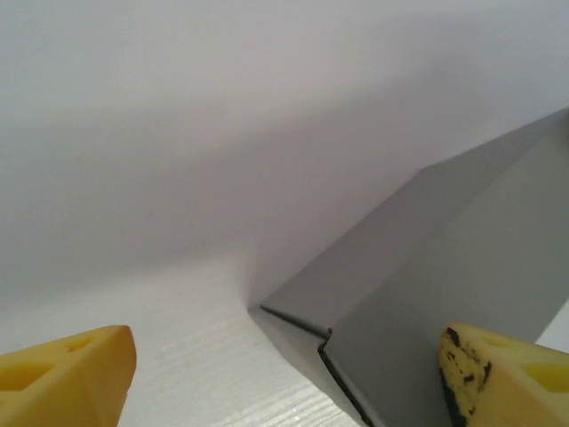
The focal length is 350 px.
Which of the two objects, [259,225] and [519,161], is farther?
[259,225]

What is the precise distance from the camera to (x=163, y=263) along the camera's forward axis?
185 mm

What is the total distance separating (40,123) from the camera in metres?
0.177

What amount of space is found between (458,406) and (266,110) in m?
0.176

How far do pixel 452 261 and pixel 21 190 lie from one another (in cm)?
19.5

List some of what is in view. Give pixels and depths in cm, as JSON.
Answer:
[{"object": "box", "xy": [462, 258], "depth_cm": 11.5}]

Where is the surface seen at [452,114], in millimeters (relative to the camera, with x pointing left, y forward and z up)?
(-126, 254, 73)

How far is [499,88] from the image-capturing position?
0.270m

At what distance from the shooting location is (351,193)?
22.2cm

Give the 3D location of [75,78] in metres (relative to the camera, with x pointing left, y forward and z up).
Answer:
(0.110, 0.184, 0.072)

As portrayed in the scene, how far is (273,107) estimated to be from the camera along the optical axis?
0.214 metres

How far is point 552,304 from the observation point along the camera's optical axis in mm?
117

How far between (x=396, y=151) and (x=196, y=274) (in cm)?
15.2

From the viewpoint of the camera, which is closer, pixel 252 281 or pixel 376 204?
pixel 252 281

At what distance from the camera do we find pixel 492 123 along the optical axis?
0.264 m

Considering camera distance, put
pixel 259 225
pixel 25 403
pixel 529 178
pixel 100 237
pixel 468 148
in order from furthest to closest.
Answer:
pixel 468 148 > pixel 259 225 > pixel 100 237 > pixel 529 178 > pixel 25 403

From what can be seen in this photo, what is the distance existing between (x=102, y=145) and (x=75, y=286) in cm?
7.3

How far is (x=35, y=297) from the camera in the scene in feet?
0.546
